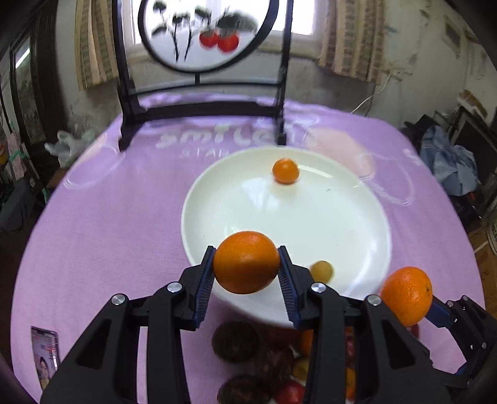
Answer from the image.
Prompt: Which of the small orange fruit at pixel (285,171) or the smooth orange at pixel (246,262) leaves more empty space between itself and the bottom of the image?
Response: The small orange fruit.

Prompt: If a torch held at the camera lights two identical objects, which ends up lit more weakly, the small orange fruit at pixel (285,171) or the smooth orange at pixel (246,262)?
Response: The small orange fruit.

